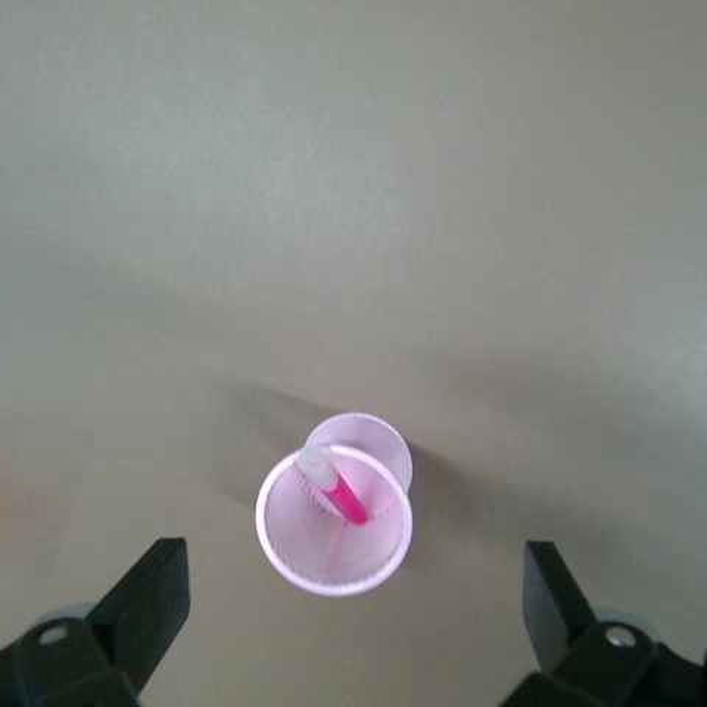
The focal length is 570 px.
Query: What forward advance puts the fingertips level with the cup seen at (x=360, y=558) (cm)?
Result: 18.5 cm
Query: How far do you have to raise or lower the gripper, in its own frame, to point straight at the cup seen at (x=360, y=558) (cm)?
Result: down 7.8 cm
